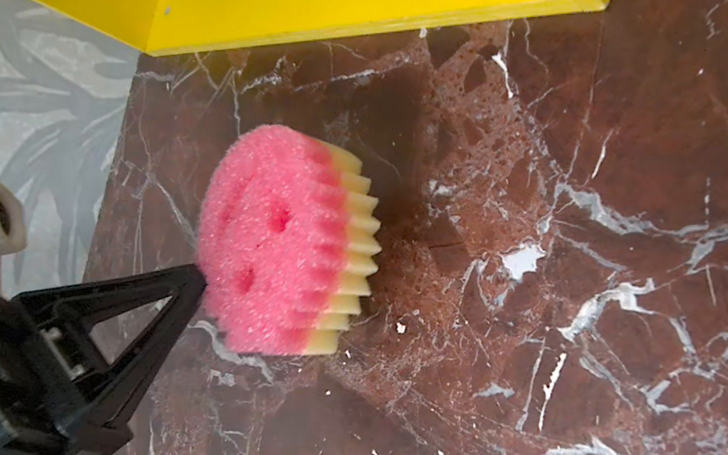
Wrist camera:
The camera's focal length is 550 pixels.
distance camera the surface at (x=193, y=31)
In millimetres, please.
I'd say 540 mm.
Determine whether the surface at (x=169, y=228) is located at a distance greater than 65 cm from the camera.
no
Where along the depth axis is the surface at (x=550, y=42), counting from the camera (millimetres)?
It's 259 mm away.
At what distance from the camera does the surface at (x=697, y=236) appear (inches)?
Depth: 7.5 in.
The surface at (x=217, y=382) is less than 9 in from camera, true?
no
